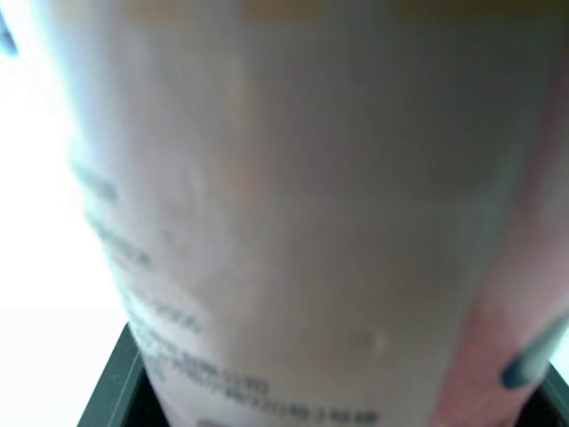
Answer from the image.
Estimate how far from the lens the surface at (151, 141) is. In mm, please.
66
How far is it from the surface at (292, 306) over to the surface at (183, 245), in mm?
24
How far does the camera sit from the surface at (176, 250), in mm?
67
